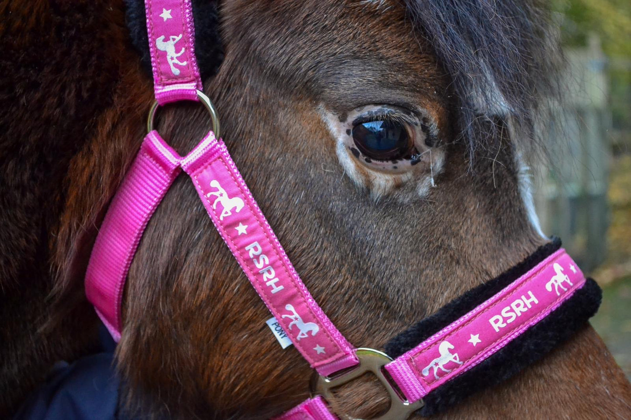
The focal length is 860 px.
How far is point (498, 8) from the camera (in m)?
0.619
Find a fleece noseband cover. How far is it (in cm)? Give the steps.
Position in the image: (513, 349)
Edges: (392, 357), (598, 287)
Size in pixels = √((598 − 392)² + (357 − 287)²) = 218 px
True size ≈ 15.0 cm
Depth = focal length × true size ÷ size in pixels = 860 × 15.0 ÷ 218 = 59.2 cm
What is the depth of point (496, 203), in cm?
61.6
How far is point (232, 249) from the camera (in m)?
0.593
